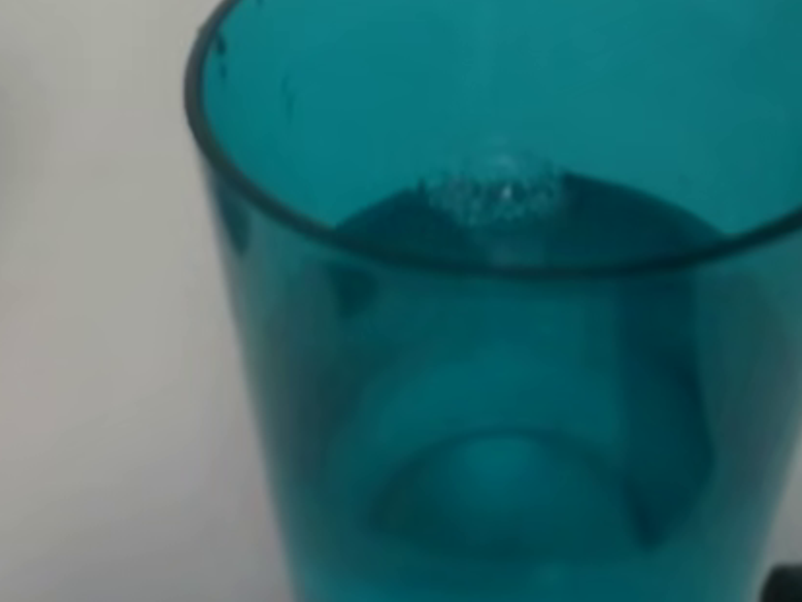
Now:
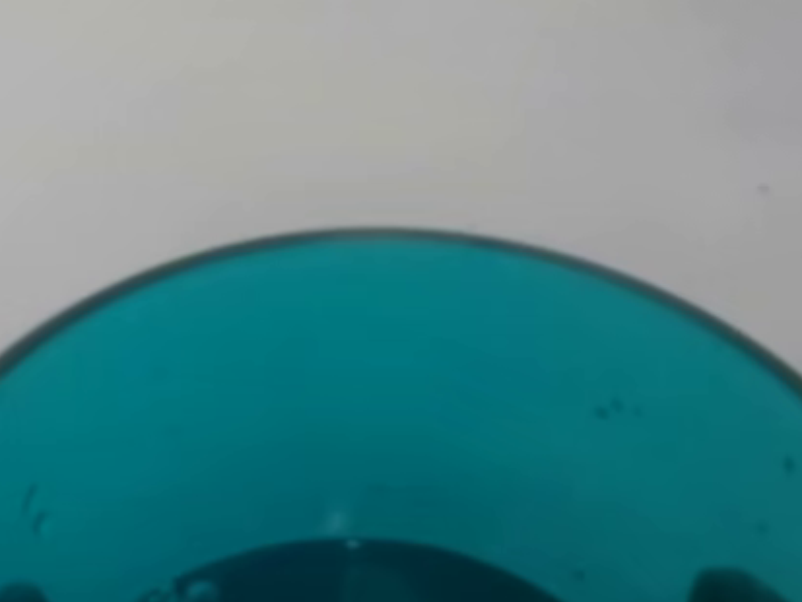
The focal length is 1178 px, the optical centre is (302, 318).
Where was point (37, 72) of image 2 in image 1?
out of view
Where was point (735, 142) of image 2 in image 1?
out of view
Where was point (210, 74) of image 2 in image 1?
out of view
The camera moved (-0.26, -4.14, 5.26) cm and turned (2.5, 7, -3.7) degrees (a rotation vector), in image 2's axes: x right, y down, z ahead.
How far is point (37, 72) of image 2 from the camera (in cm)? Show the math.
Same point in image 1: out of view, so can't triangulate
Depth by eye: about 30.0 cm
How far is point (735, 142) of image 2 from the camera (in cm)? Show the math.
Same point in image 1: out of view, so can't triangulate
Depth by eye: about 28.4 cm
